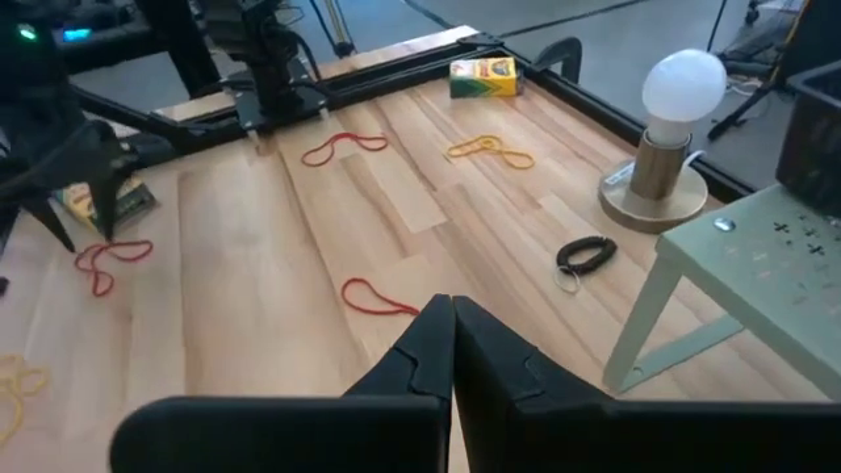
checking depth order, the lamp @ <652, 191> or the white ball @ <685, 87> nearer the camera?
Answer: The white ball.
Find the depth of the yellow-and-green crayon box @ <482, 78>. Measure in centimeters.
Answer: 61.4 cm.
